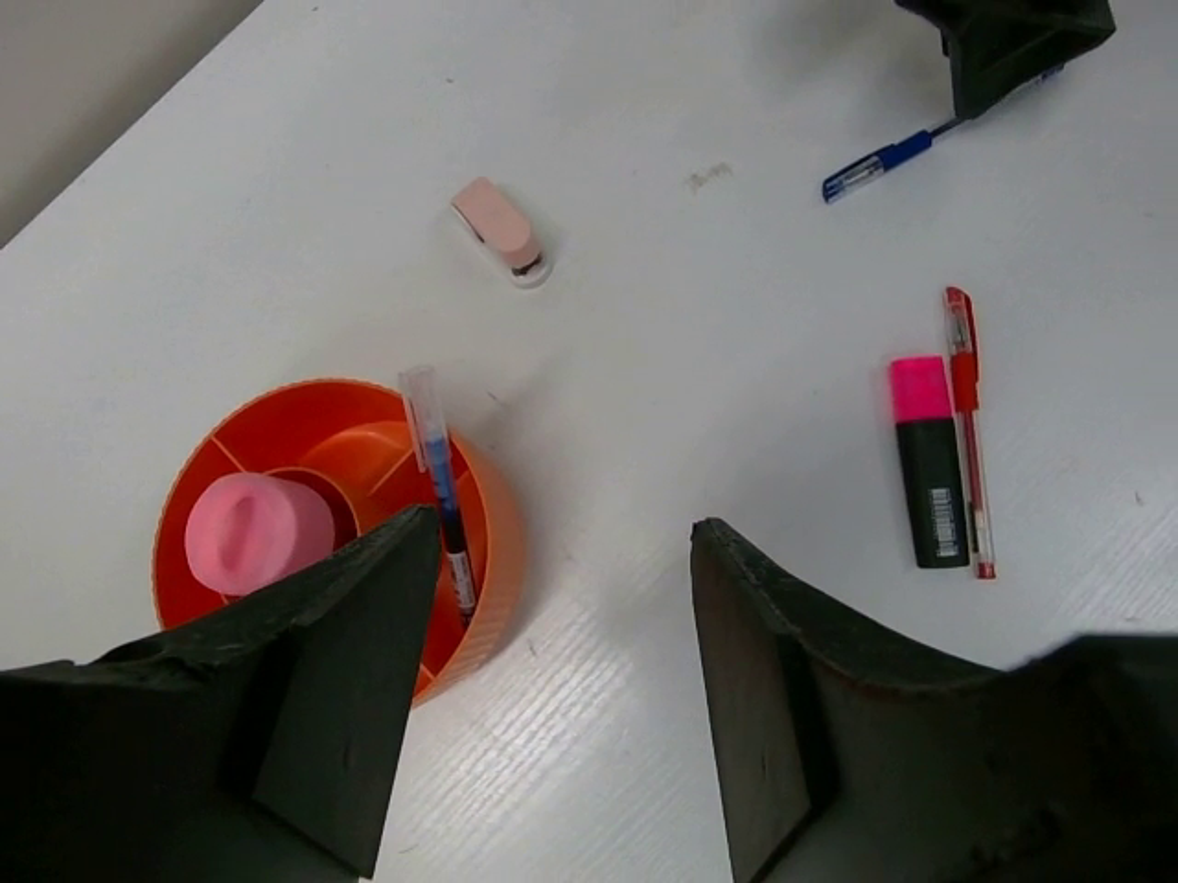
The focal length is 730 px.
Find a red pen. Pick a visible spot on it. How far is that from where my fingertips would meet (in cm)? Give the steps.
Where the fingertips would meet: pixel (559, 529), depth ≈ 14.9 cm
Red pen: pixel (967, 433), depth ≈ 36.1 cm
Ahead = object depth - fingertip depth = 36.1 - 14.9 = 21.2 cm
Right of the fingertips ≈ 19.6 cm
Down from the fingertips ≈ -2.4 cm
Total distance = sqrt(ahead^2 + right^2 + down^2) = sqrt(21.2^2 + 19.6^2 + (-2.4)^2) = 29.0 cm
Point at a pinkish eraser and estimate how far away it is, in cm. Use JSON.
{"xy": [499, 229], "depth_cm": 38.0}
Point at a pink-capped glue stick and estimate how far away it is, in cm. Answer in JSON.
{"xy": [258, 534], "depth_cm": 23.9}
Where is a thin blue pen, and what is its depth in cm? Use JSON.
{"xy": [442, 488], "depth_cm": 30.3}
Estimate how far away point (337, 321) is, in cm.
42.3
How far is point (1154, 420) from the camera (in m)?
0.35
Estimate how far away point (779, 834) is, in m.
0.08
